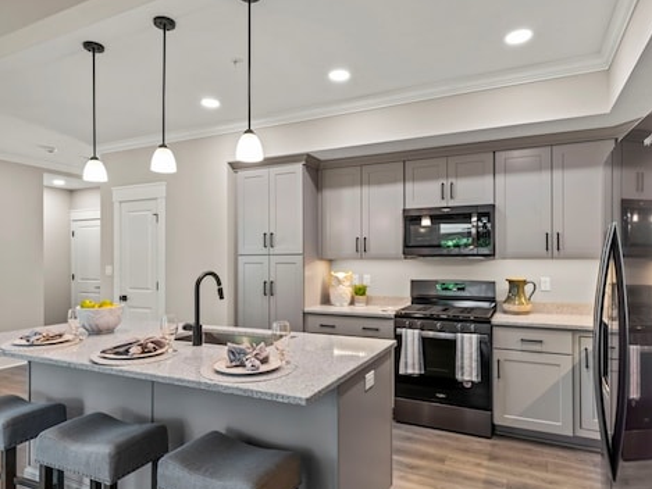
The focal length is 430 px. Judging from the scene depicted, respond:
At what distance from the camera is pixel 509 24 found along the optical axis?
258 cm

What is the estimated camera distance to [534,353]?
3.31 meters

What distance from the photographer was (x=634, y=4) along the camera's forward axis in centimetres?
222

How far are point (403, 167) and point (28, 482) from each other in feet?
11.6

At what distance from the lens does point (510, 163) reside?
367 centimetres

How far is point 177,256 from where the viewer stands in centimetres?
483

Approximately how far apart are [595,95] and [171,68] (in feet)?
9.96

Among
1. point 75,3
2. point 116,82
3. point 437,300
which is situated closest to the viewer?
point 75,3

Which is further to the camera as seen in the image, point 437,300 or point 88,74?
point 437,300

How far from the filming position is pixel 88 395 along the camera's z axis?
246 cm

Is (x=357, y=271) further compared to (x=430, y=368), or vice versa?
(x=357, y=271)

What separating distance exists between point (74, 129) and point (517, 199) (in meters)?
4.55

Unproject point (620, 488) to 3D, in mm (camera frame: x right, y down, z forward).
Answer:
(904, 748, 1329)

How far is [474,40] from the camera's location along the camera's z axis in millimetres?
2774

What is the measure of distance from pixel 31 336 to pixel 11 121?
3.07m

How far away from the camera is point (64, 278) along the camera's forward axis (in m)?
8.01

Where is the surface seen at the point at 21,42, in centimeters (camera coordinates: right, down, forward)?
(-161, -107, 227)

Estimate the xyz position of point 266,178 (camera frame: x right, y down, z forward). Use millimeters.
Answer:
(-608, -670, 4386)

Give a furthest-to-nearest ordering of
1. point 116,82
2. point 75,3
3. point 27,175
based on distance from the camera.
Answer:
point 27,175 → point 116,82 → point 75,3

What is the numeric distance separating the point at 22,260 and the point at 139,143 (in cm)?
247

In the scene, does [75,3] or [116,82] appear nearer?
[75,3]

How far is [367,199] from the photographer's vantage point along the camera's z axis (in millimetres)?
4256

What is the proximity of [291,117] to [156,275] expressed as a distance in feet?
7.92
